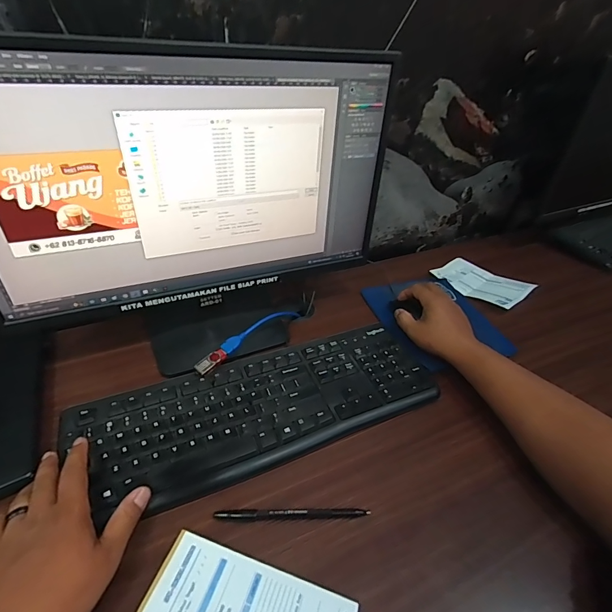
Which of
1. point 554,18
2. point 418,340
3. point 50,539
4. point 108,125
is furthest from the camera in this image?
point 554,18

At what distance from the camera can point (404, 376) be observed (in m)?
0.493

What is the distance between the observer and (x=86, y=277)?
441mm

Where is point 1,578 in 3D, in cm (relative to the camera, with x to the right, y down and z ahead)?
(-22.1, 19.8, 27.1)

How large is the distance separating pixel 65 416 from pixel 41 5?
1.417 ft

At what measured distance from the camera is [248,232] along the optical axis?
496 millimetres

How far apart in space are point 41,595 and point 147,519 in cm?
10.0

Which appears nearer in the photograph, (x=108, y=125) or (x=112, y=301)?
(x=108, y=125)

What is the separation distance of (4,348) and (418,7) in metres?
0.781

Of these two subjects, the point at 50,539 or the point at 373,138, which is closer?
the point at 50,539

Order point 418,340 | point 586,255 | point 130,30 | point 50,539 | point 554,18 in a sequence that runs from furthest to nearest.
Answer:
point 586,255 → point 554,18 → point 418,340 → point 130,30 → point 50,539

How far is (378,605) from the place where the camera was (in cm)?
32.2

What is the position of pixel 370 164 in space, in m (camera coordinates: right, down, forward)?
(0.088, -0.194, 0.512)

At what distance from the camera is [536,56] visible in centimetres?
69.3

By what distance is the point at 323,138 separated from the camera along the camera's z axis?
1.528ft

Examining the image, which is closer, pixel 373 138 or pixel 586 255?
pixel 373 138

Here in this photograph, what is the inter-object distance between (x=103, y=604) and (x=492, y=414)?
442 mm

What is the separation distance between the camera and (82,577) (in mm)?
280

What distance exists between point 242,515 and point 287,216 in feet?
1.178

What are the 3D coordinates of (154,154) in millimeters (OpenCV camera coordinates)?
(-161, -162, 397)

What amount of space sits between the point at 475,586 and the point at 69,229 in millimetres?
534

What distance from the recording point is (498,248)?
0.942 meters

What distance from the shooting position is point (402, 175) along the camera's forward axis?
0.700 meters
